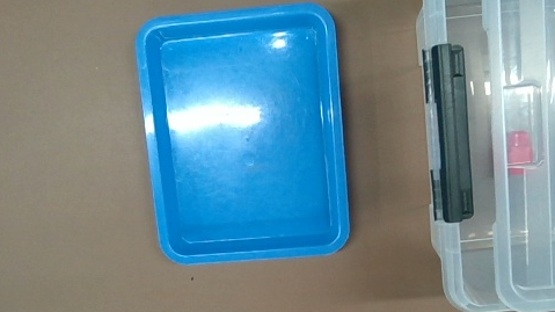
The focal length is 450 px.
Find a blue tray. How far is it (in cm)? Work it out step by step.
Pixel: (243, 161)
Edge pixels: (233, 11), (254, 258)
Size in pixels = sqrt((254 - 233)^2 + (258 - 11)^2) = 248 px
Physical size: about 32.9 cm
Distance from the camera = focal length * physical size / size in pixels = 450 * 32.9 / 248 = 59.7 cm
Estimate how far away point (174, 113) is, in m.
0.626
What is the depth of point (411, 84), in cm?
61.4
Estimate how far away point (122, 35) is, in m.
0.614
